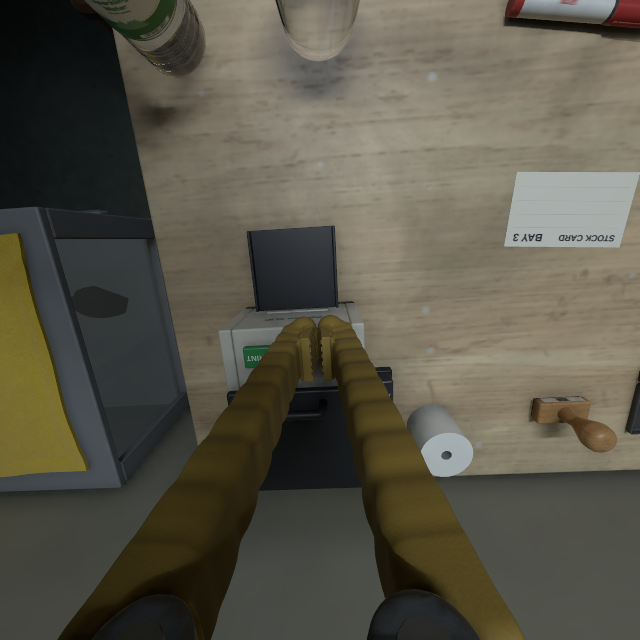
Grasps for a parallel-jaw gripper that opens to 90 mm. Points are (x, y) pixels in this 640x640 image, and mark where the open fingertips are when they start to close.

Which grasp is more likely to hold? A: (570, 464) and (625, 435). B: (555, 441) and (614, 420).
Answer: B

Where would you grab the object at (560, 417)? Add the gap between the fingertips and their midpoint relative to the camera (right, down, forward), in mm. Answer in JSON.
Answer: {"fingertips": [[552, 426], [612, 427]], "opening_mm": 68, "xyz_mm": [300, 122, 333]}

